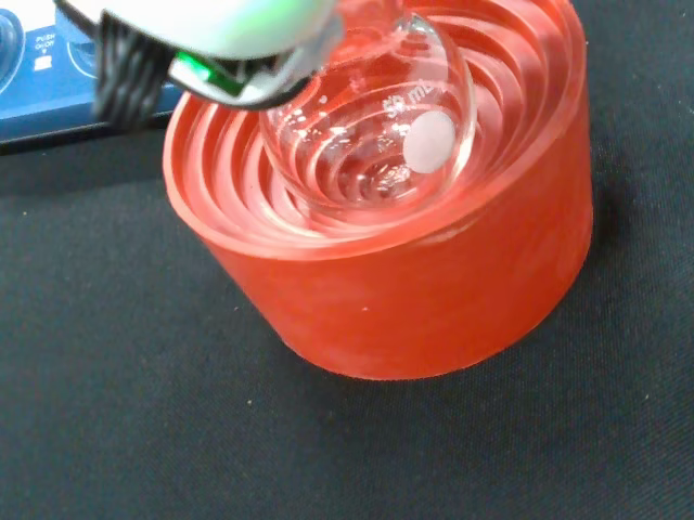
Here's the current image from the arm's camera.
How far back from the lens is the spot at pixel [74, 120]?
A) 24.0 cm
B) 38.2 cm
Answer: A)
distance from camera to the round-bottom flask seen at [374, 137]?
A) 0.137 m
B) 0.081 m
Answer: A)
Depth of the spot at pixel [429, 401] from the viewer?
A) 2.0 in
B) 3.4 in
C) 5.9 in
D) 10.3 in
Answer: C)
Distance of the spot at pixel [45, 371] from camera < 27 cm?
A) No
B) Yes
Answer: B)
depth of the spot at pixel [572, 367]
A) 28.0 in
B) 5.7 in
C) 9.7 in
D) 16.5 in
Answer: B)
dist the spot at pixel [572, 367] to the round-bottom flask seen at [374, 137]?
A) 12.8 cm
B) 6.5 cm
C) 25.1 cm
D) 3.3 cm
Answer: B)
